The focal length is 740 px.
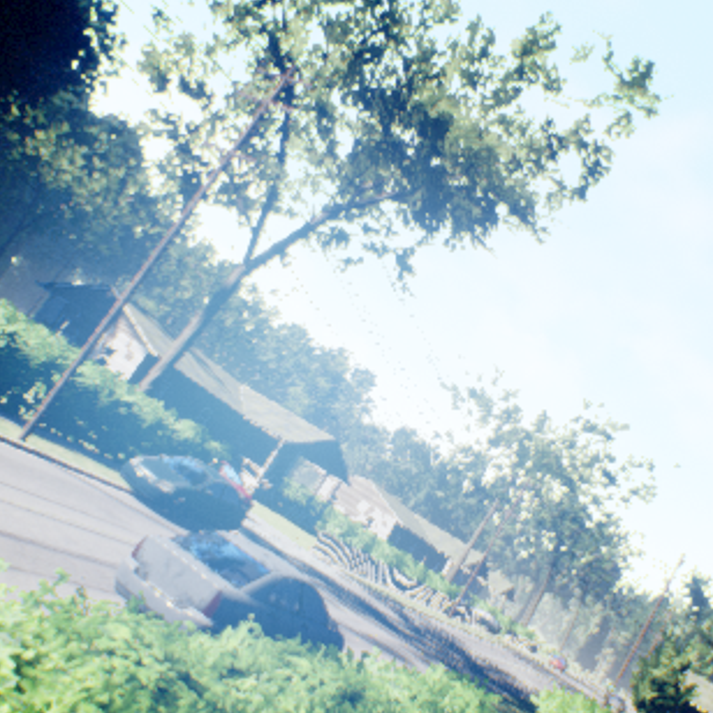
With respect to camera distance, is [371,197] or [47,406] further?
[371,197]

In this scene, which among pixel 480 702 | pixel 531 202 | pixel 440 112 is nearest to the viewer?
pixel 480 702

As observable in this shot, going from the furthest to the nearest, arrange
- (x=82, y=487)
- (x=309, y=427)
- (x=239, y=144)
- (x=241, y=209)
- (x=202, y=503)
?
1. (x=309, y=427)
2. (x=241, y=209)
3. (x=202, y=503)
4. (x=239, y=144)
5. (x=82, y=487)

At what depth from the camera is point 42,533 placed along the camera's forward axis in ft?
39.4

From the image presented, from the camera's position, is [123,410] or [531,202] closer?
[123,410]

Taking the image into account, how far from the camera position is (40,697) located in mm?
2775

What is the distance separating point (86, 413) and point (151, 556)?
47.4 feet

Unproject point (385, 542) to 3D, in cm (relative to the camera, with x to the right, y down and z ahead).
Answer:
(262, 1595, 6262)

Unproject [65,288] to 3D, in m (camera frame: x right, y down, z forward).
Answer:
(-19.09, -4.46, 50.79)

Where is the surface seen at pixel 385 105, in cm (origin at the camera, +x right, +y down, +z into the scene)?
(111, -884, 2652)

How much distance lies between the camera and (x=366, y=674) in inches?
232

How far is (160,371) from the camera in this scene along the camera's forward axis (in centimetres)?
2788

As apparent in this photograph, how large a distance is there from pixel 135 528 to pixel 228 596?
763cm

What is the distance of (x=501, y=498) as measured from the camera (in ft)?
204

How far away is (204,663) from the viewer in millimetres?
4094

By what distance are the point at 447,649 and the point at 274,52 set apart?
83.7 ft

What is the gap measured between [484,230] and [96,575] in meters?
21.8

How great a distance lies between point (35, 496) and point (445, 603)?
159 feet

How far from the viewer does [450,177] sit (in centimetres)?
2774

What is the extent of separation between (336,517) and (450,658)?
37.3m

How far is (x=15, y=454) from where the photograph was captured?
16806mm

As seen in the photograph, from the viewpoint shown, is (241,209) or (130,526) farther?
(241,209)

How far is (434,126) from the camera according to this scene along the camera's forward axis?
2656 cm
